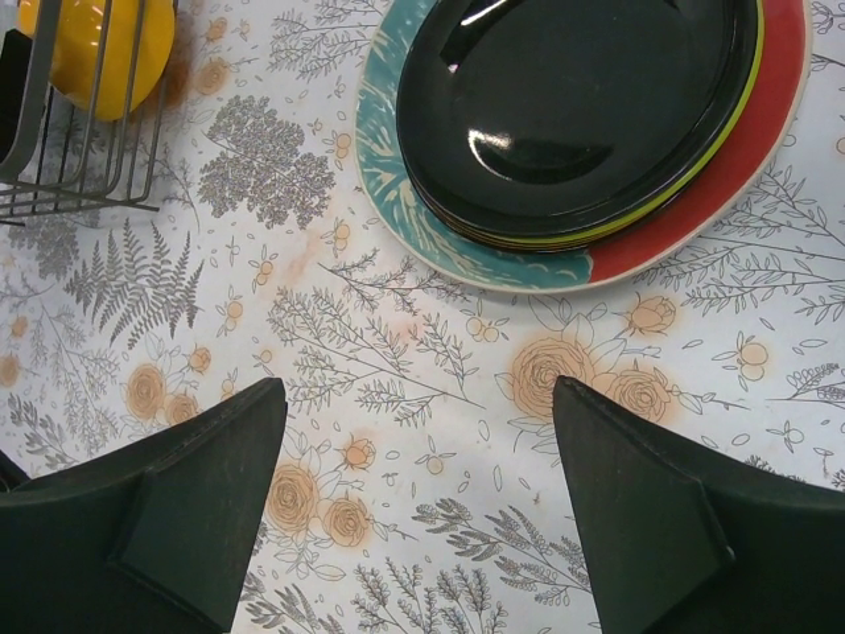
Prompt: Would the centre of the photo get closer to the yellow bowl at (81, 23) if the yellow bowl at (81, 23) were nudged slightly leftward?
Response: No.

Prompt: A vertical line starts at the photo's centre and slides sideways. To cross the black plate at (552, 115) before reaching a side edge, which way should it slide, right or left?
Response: Right.

